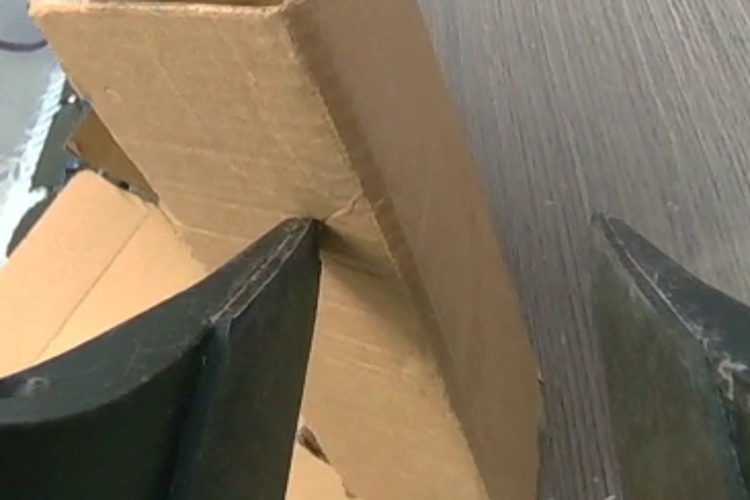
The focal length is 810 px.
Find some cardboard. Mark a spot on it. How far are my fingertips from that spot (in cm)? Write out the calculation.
Where the fingertips would meet: at (446, 233), depth ≈ 14.9 cm
Cardboard: at (248, 46), depth ≈ 12.4 cm
Ahead = object depth - fingertip depth = 12.4 - 14.9 = -2.5 cm
Right of the fingertips ≈ -3.0 cm
Down from the fingertips ≈ -3.2 cm
Distance = √(ahead² + right² + down²) = √((-2.5)² + (-3.0)² + (-3.2)²) = 5.0 cm
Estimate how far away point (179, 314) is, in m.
0.10
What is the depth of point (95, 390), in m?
0.07
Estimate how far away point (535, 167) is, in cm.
31.2
